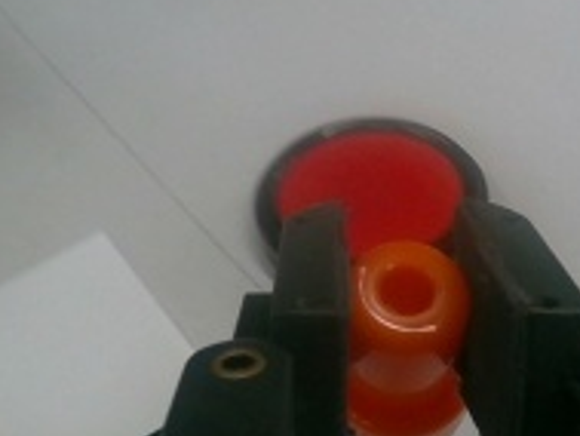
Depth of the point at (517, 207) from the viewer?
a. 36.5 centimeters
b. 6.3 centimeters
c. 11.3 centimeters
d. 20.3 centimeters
d
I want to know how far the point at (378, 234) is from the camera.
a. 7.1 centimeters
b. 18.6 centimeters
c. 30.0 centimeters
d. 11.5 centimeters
b
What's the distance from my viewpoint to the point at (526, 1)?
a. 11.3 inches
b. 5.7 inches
a
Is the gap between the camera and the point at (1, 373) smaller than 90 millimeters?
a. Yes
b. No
b
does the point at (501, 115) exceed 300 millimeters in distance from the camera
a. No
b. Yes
a
